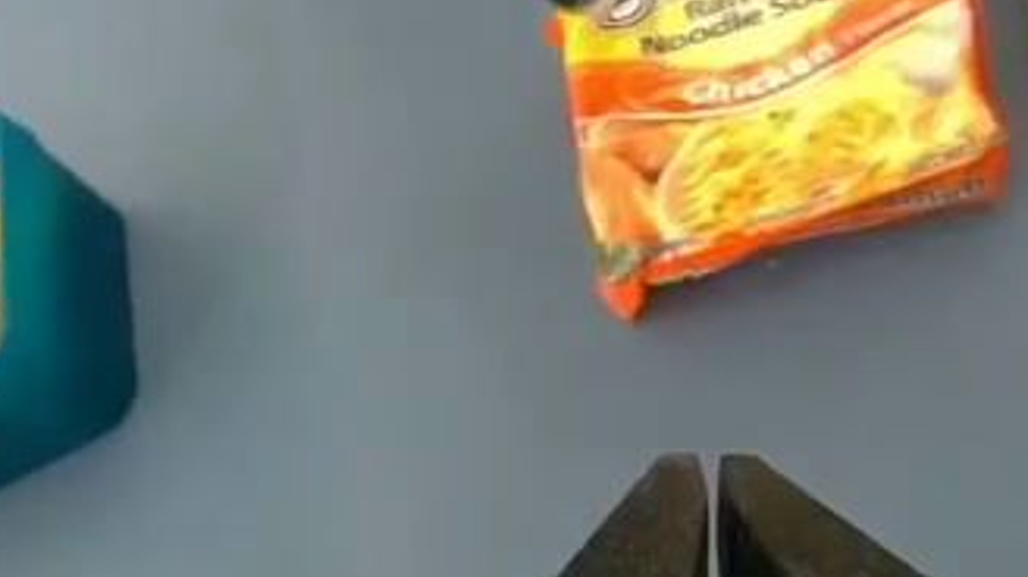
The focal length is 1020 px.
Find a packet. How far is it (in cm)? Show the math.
Position in the image: (778, 86)
Endpoints: (581, 160), (980, 30)
Apparent span = √((980 − 581)² + (160 − 30)²) = 420 px
Real span ≈ 11.9 cm
Depth = focal length × real span ÷ apparent span = 1020 × 11.9 ÷ 420 = 28.9 cm
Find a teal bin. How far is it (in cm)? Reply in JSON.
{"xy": [48, 399], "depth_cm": 35.1}
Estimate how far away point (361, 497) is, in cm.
33.4
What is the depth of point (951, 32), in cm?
27.9
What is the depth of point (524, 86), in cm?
37.2
